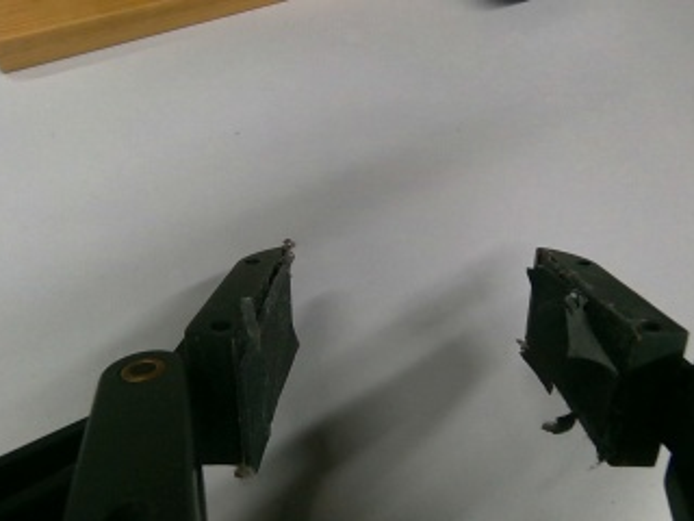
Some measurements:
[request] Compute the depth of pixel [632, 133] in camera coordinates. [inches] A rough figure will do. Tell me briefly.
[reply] The z-distance from the camera to pixel [632, 133] is 6 in.
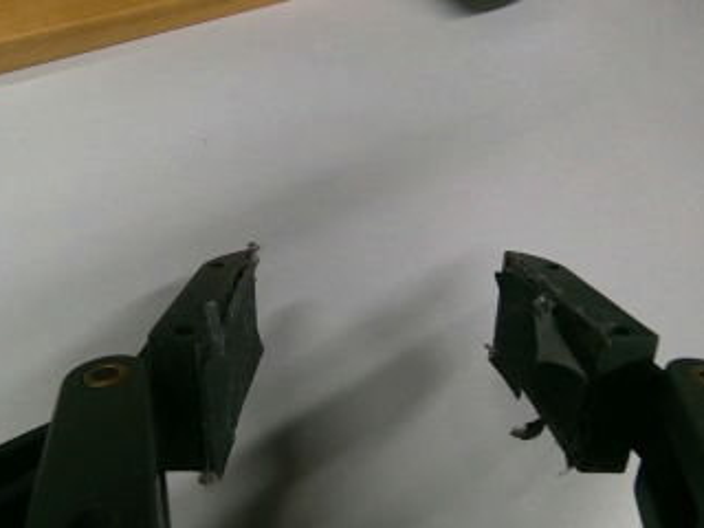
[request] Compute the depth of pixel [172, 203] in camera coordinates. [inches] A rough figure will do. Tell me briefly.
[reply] The z-distance from the camera to pixel [172, 203] is 5 in.
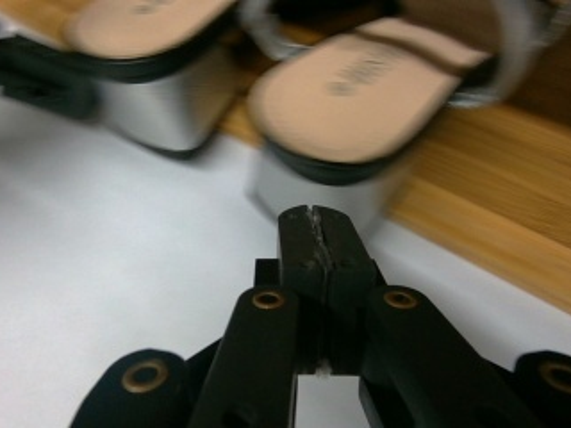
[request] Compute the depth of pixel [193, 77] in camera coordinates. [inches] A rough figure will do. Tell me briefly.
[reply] The z-distance from the camera to pixel [193, 77] is 6 in.
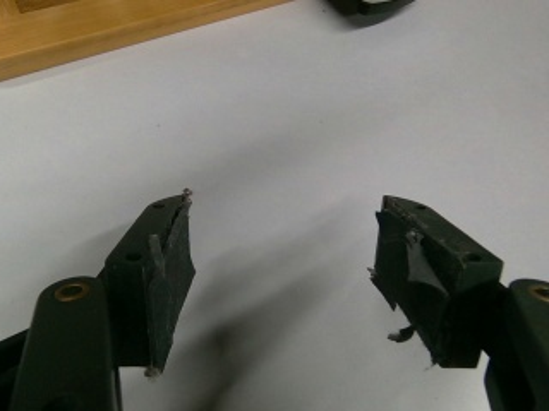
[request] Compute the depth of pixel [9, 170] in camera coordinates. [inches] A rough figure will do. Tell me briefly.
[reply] The z-distance from the camera to pixel [9, 170] is 5 in.
